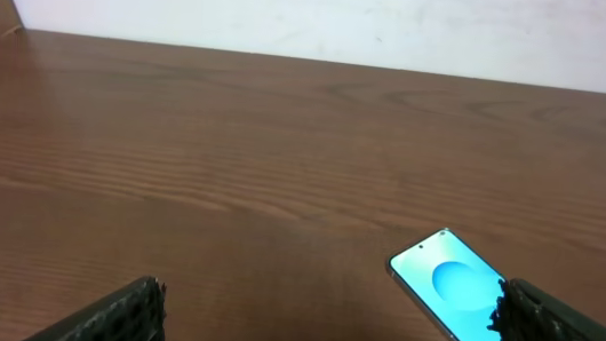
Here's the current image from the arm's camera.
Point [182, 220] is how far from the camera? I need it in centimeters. approximately 31.4 cm
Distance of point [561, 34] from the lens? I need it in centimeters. approximately 52.3 cm
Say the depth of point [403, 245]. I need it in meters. approximately 0.301 m
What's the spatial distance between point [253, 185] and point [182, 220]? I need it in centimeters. approximately 7.0 cm
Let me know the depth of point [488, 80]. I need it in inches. approximately 22.4 in
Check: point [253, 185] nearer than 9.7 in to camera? no
